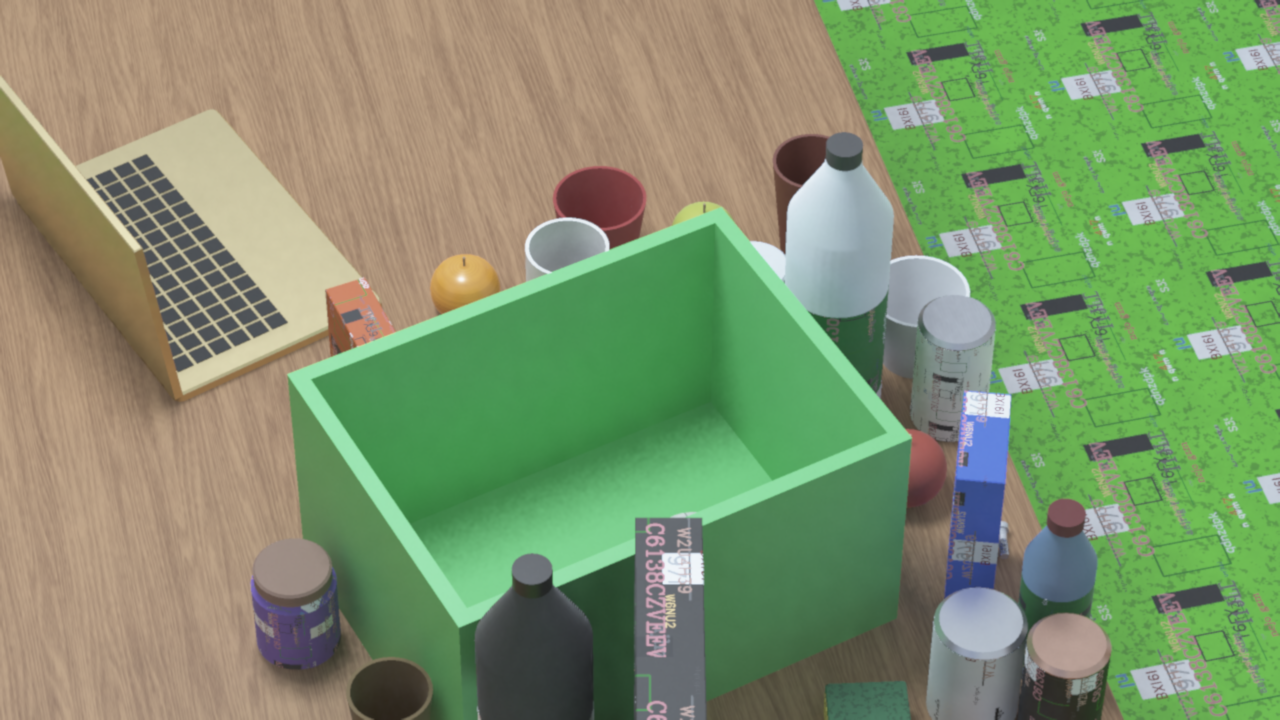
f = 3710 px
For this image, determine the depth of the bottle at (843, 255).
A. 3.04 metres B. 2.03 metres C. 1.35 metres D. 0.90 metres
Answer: A
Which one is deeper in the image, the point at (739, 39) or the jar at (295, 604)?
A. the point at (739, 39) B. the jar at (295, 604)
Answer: A
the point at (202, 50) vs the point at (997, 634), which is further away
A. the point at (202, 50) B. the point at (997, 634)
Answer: A
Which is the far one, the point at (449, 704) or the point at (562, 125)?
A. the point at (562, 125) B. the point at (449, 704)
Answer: A
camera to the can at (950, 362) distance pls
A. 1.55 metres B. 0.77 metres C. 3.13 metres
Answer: C
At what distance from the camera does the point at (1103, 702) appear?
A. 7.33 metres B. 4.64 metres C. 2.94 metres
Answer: C
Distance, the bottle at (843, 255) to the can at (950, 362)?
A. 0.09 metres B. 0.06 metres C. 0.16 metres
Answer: C
